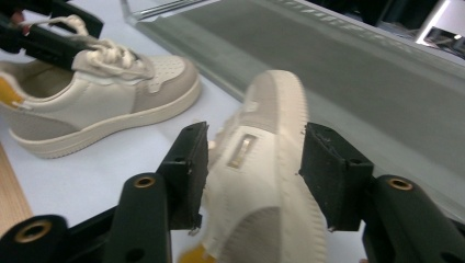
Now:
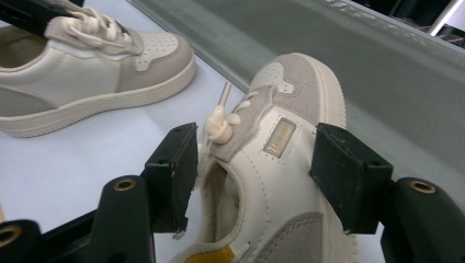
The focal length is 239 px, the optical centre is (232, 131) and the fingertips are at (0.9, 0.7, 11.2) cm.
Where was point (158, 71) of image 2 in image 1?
[168, 92]
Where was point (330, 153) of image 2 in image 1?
[317, 152]
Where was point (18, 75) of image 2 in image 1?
[49, 103]
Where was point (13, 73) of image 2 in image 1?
[46, 103]
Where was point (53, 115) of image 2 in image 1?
[76, 137]
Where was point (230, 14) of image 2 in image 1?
[229, 33]
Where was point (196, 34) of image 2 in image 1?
[199, 54]
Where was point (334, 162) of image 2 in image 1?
[320, 160]
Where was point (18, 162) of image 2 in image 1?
[47, 181]
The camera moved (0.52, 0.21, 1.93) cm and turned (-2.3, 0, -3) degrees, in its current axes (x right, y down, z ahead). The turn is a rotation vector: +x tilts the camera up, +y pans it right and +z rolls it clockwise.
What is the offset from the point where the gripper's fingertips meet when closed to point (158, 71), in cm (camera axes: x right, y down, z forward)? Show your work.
In image 1: (168, 92)
Lens distortion: small
Corrected for the turn = (168, 92) rotated by (2.3, 0, 3) degrees = (170, 79)
Disparity in x = 170 - 158 = 12 px
Pixels from centre = 170 - 232 = -62 px
Depth = (focal length × move right - pixels from centre × move ahead) / disparity = (239 × 0.52 - (-62) × 1.93) / 12 = (124.28 - (-119.66)) / 12 = 243.94 / 12 = 20.3 cm
Right of the camera = (x - centre x) × depth / focal length = (158 - 232) × 20.3 / 239 = -6.3 cm
Down from the camera = (y - centre y) × depth / focal length = (71 - 131) × 20.3 / 239 = -5.1 cm
Offset = (right, down, depth) - fingertips = (-6.3, -5.1, 20.3) - (0.9, 0.7, 11.2) = (-7.2, -5.8, 9.1) cm
Would closing now pinch that exact spot? no
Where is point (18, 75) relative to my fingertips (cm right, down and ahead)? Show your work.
In image 1: (49, 103)
Lens distortion: small
Corrected for the turn = (49, 103) rotated by (2.3, 0, 3) degrees = (50, 84)
Disparity in x = 50 - 18 = 32 px
Pixels from centre = 50 - 232 = -182 px
Depth = (focal length × move right - pixels from centre × move ahead) / disparity = (239 × 0.52 - (-182) × 1.93) / 32 = (124.28 - (-351.26)) / 32 = 475.54 / 32 = 14.9 cm
Right of the camera ≈ -13.5 cm
Down from the camera ≈ -3.5 cm
Offset = (right, down, depth) - fingertips = (-13.5, -3.5, 14.9) - (0.9, 0.7, 11.2) = (-14.4, -4.2, 3.7) cm
Would closing now pinch that exact spot? no
